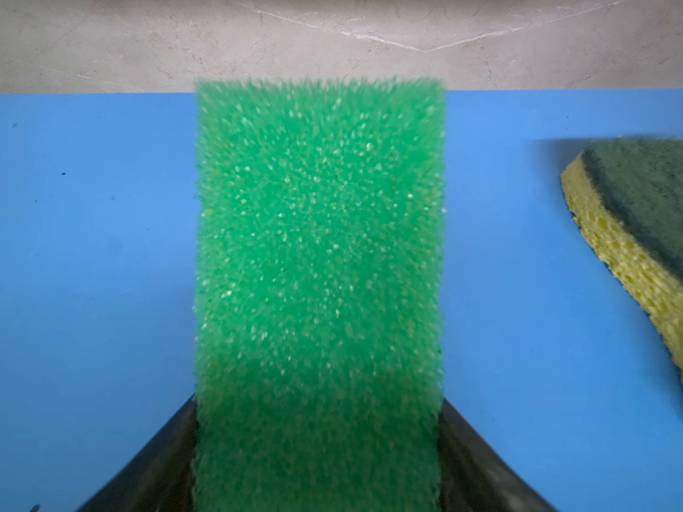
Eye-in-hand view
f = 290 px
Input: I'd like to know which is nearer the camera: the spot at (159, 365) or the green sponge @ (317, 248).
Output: green sponge @ (317, 248)
